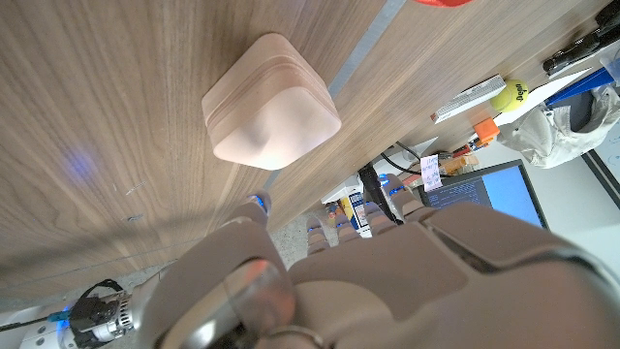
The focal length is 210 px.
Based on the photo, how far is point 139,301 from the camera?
0.365 meters

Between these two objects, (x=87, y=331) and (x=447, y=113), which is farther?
(x=447, y=113)

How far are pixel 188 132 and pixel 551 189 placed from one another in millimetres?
2264

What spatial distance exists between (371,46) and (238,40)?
123mm

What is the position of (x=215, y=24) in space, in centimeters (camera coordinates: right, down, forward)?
(-6.3, -9.7, 14.1)

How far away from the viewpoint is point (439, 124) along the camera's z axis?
60.3 centimetres

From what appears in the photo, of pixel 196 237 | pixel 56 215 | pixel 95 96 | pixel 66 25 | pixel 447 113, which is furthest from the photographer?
pixel 196 237

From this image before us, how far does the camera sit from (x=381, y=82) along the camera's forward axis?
10.38 inches

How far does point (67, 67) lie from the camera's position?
0.437 feet

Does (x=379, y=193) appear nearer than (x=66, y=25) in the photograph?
No

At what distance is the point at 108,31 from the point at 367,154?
443mm

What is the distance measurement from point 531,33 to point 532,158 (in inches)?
41.54

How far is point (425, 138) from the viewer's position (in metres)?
0.687

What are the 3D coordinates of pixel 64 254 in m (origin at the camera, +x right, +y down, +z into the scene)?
(-0.437, 0.113, 0.381)

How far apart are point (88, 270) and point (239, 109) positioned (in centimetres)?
64.5

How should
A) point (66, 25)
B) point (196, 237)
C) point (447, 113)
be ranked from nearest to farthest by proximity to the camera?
1. point (66, 25)
2. point (447, 113)
3. point (196, 237)

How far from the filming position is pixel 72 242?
0.349m

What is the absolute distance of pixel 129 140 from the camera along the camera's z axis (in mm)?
202

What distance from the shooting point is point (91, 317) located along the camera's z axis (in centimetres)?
33.1

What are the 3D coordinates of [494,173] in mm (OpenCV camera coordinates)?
(611, -37, 715)

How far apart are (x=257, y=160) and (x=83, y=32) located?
13.4 cm

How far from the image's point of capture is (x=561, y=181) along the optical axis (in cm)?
149.3

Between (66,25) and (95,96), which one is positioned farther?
(95,96)
